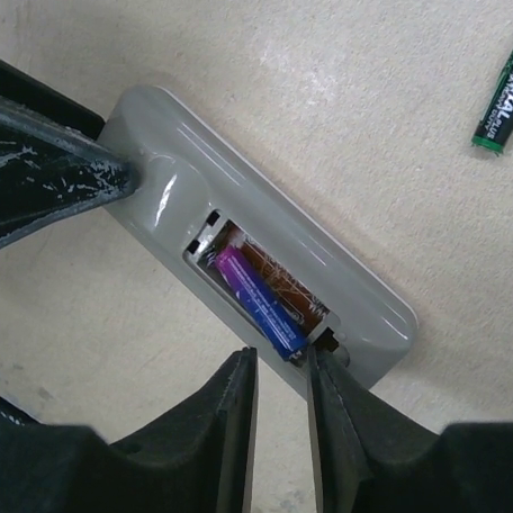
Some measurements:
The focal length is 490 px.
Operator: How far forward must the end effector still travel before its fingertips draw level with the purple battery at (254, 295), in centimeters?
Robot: approx. 2.0 cm
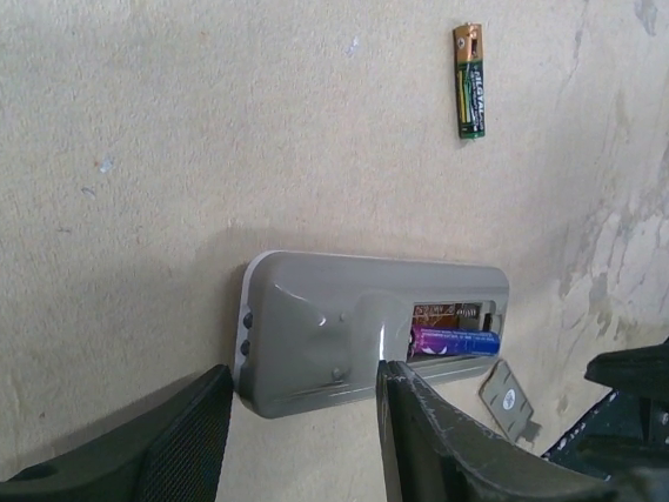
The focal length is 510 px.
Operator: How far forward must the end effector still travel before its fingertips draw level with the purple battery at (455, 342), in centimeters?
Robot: approx. 3.0 cm
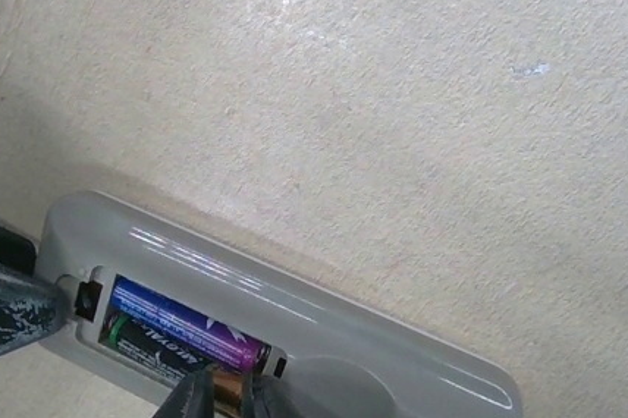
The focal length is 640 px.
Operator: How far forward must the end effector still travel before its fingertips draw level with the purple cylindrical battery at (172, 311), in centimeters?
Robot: approx. 2.1 cm
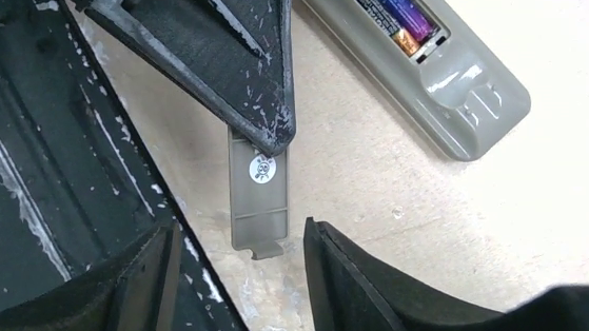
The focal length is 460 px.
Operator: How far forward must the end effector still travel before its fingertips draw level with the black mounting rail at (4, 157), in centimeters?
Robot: approx. 7.1 cm
